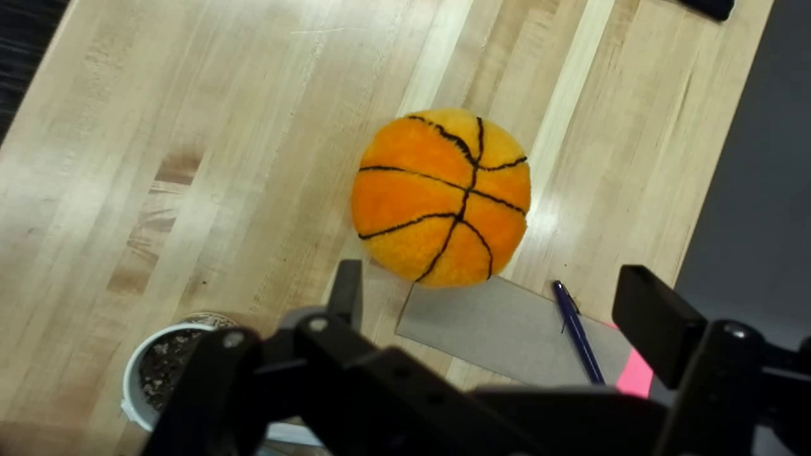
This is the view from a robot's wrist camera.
Query: Which one's nearer, the slim dark blue pen or the ball?
Result: Of the slim dark blue pen and the ball, the lower depth value goes to the ball.
Query: Find the real distance, not the image one, between the slim dark blue pen at pixel (573, 325) and the ball at pixel (440, 189).
Result: The segment joining the slim dark blue pen at pixel (573, 325) and the ball at pixel (440, 189) has a length of 214 millimetres.
Query: Confirm or deny: the ball is wider than 330 millimetres.
Result: No
